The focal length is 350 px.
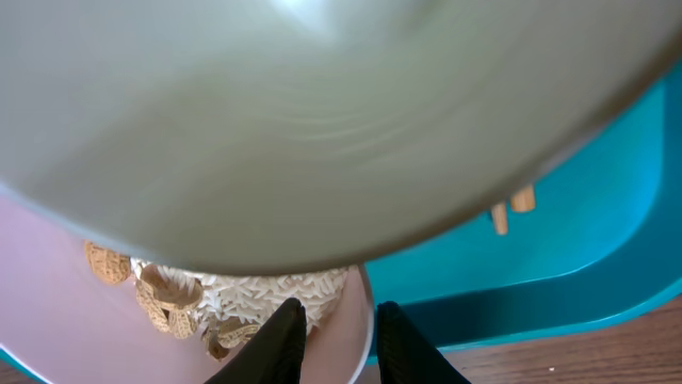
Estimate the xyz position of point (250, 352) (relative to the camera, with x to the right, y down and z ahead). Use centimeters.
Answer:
(-1.7, 3.0, 6.4)

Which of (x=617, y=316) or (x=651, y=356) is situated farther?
(x=651, y=356)

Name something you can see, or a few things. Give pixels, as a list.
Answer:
- scrap bowl (54, 299)

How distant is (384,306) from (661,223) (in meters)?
0.10

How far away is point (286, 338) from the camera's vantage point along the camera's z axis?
0.07 metres

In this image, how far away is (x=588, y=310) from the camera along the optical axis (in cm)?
12.2

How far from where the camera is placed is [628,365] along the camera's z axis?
0.15m

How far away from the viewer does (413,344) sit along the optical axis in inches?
2.68

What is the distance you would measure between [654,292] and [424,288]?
0.247 ft

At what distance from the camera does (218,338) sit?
0.388ft

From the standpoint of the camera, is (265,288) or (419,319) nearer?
(265,288)

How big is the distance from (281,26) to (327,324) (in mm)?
96

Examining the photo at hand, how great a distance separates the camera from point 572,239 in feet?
0.41

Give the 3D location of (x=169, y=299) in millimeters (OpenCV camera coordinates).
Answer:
(-59, 37, 119)

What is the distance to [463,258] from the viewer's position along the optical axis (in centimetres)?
13.2

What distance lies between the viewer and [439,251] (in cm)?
13.2

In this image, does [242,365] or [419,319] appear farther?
[419,319]

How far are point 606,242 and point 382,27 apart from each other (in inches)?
4.28
